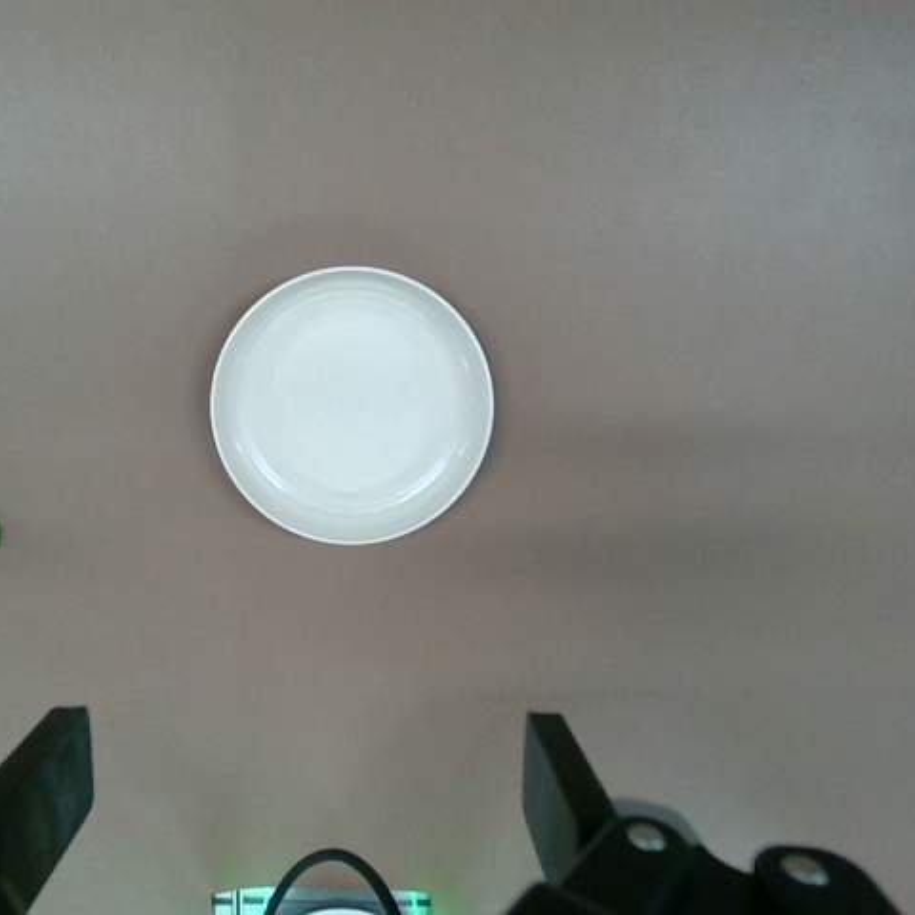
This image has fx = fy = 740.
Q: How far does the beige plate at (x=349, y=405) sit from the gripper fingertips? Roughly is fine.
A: 39cm
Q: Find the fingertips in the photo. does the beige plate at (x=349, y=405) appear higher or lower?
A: higher
